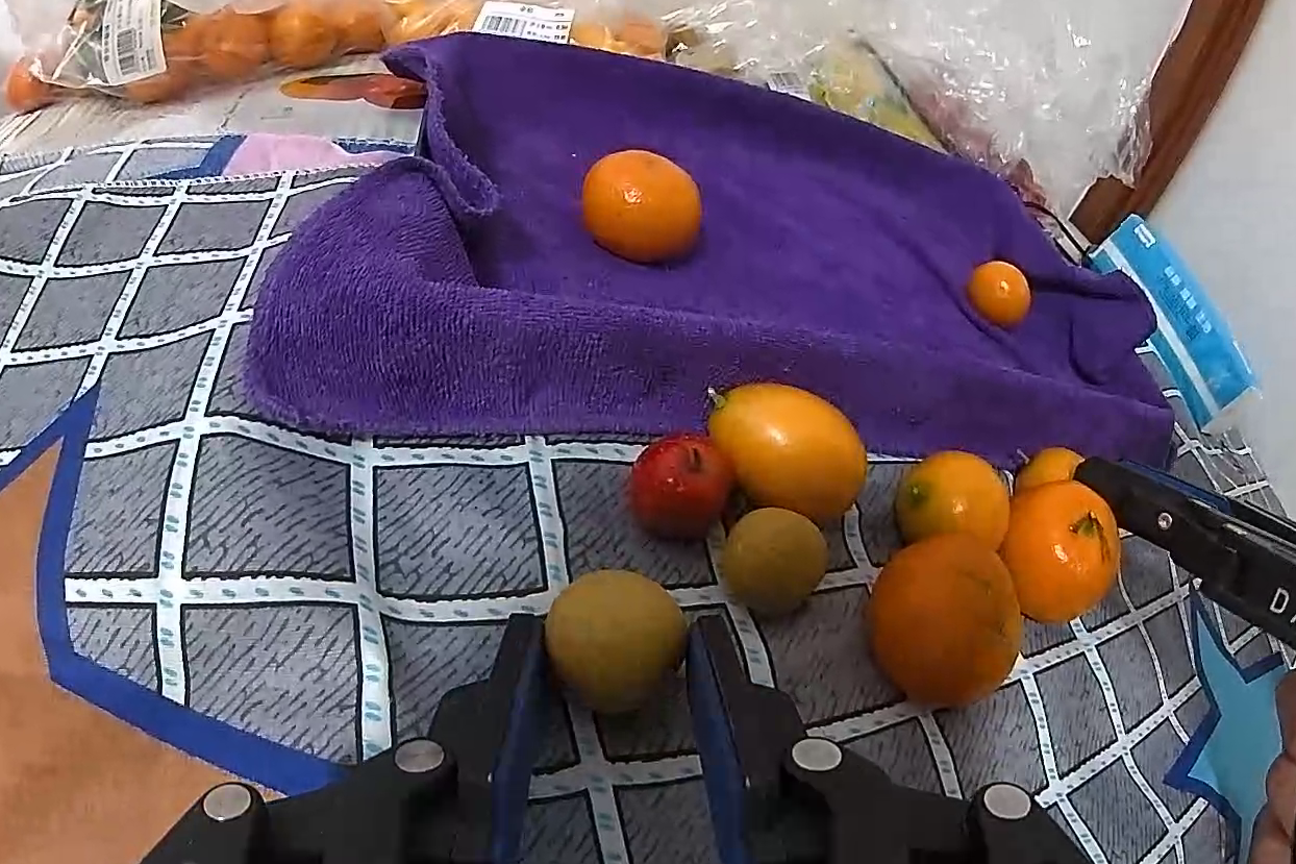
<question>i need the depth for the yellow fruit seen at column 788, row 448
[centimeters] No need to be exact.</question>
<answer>Depth: 15 centimeters.</answer>
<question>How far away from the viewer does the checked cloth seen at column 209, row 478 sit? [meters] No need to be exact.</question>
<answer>Its depth is about 0.12 meters.</answer>
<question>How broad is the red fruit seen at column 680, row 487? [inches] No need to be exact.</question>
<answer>Close to 1 inch.</answer>
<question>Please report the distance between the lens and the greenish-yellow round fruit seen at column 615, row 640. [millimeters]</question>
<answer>About 109 millimeters from the camera.</answer>
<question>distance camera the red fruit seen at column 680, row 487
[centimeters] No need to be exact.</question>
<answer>Close to 14 centimeters.</answer>
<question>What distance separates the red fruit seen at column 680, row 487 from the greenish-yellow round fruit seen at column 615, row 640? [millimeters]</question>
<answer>43 millimeters</answer>
